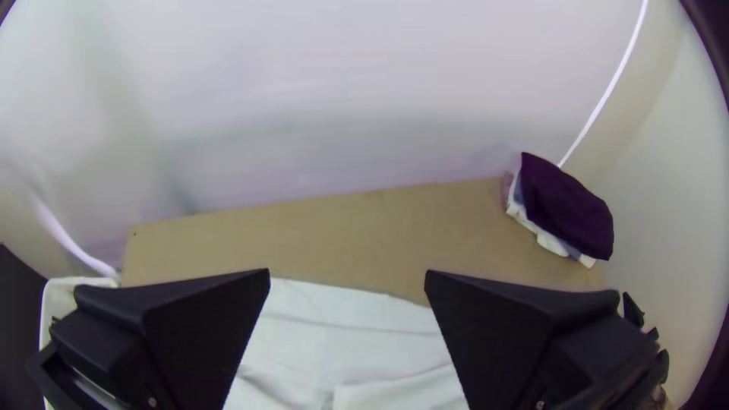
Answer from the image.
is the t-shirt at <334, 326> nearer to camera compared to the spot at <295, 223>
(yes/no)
Yes.
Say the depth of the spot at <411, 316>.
41.5cm.
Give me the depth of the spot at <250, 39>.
32.8cm.
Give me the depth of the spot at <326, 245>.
49.5cm.
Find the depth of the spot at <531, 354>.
4.4cm.
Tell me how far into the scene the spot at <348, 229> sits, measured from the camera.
51.8cm.
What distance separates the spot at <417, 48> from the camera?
40.1cm.
